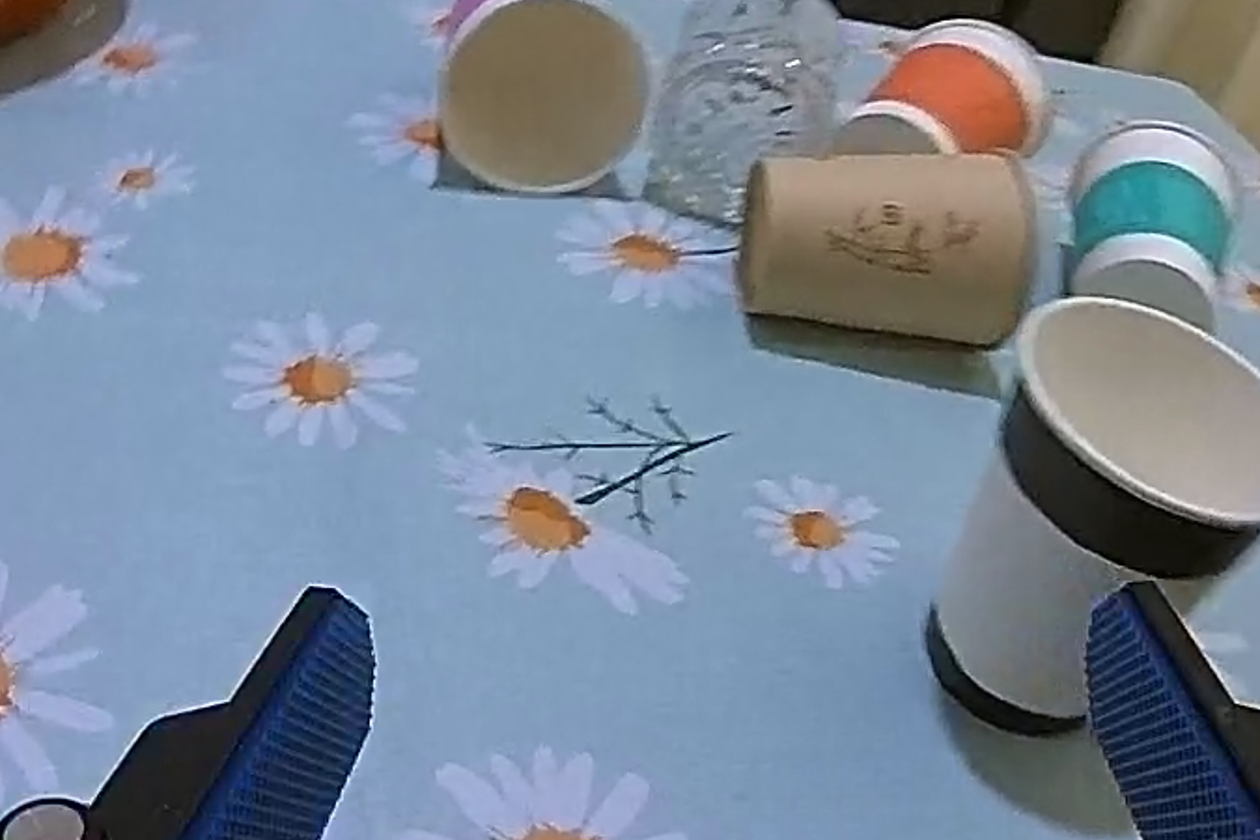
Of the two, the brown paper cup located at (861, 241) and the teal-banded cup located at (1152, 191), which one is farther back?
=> The teal-banded cup is the farther one.
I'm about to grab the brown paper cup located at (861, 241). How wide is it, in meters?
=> Probably around 0.057m.
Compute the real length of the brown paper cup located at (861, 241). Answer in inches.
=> Around 3.8in long.
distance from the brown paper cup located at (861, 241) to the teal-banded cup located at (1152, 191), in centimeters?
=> I'd say 13.6cm.
